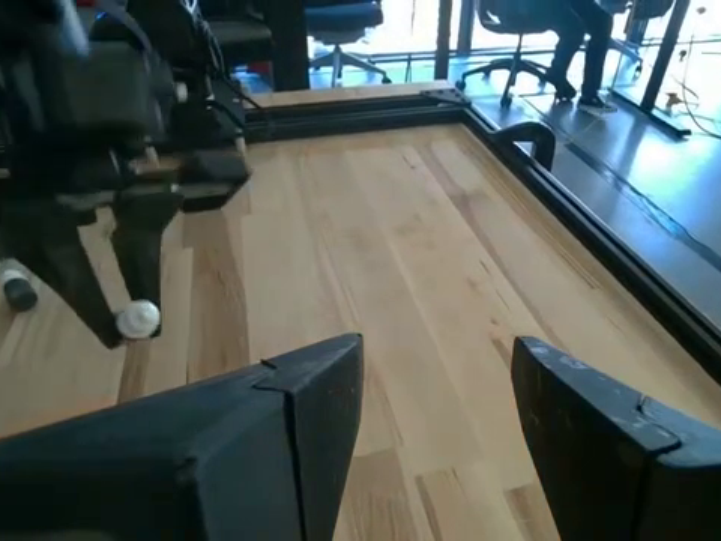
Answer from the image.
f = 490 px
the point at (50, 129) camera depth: 10 inches
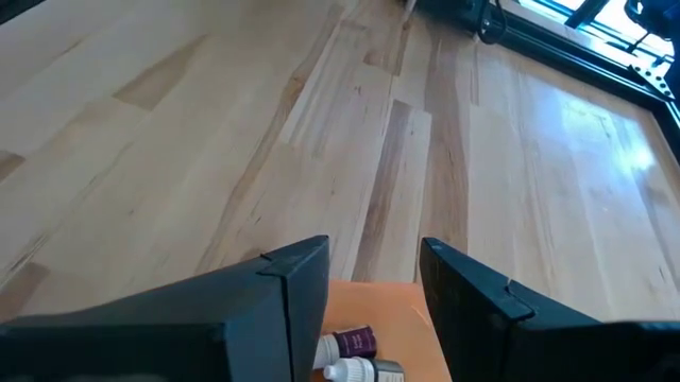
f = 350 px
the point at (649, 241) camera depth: 14 inches
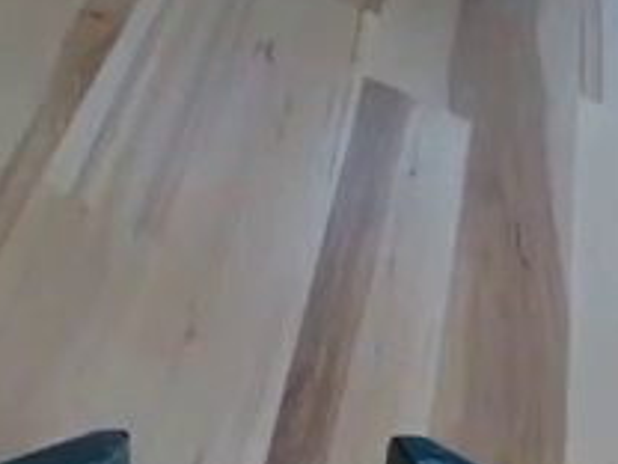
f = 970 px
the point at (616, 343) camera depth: 13 inches
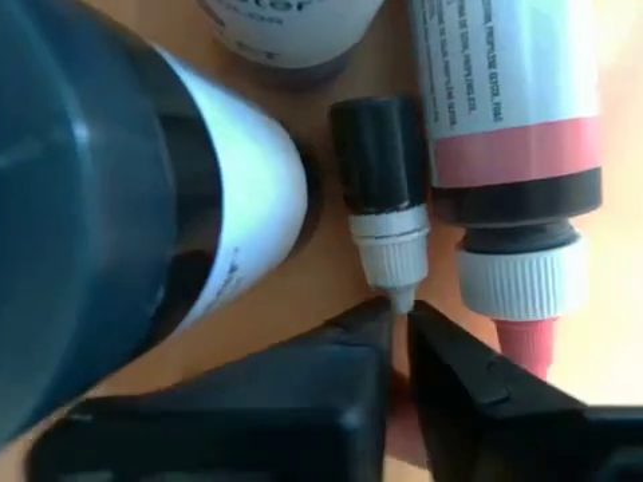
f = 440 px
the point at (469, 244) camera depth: 4 inches
